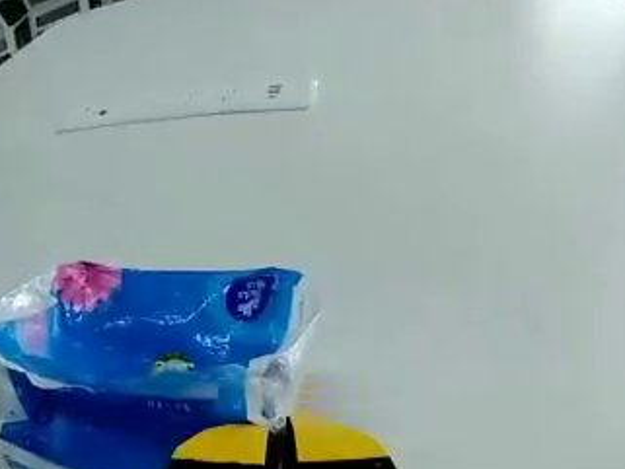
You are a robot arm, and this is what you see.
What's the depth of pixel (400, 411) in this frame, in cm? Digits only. 17.9
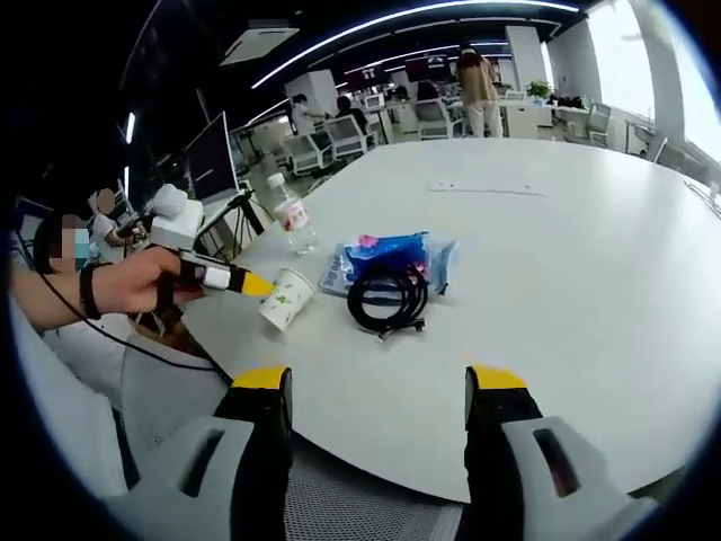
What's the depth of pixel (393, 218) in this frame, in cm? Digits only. 50.7
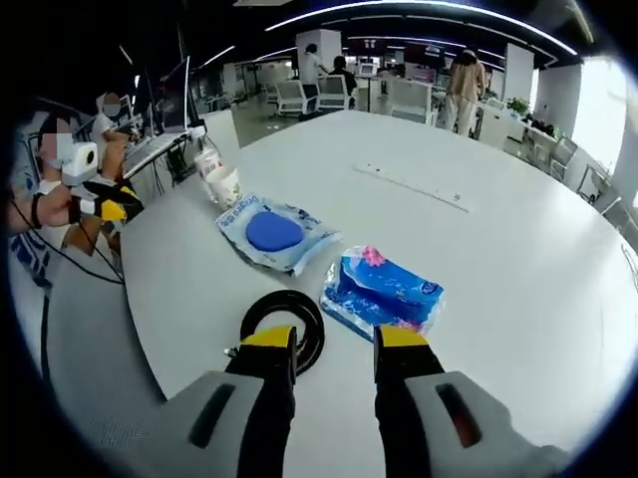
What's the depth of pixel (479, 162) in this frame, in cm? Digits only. 53.1
